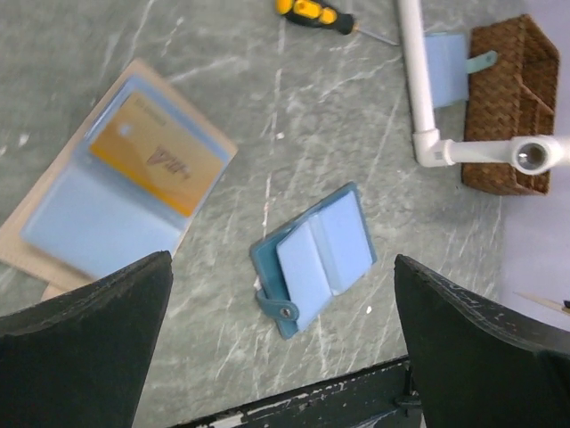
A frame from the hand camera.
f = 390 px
Query: What's the difference between how far the spot at (237, 250) is and how far the spot at (439, 333) is from the camera?
Result: Just about 24.6cm.
Query: What's the difference between how far the spot at (282, 350) is and how far the spot at (183, 374) is from the camera?
Result: Just about 6.9cm.
Query: What's the difference between how far the spot at (478, 292) is and how far the spot at (208, 108) is from the camera?
Result: Just about 36.3cm.
Query: Work out how far the spot at (384, 53) is from the camera's viewpoint.
Result: The camera is 46.7cm from the spot at (384, 53).
Query: Estimate the true distance between the spot at (282, 350) and the spot at (183, 374).
Result: Around 10.7cm, point to point.
Query: What's the length of the vector from the spot at (384, 53) to the spot at (208, 108)?
Result: I get 26.0cm.
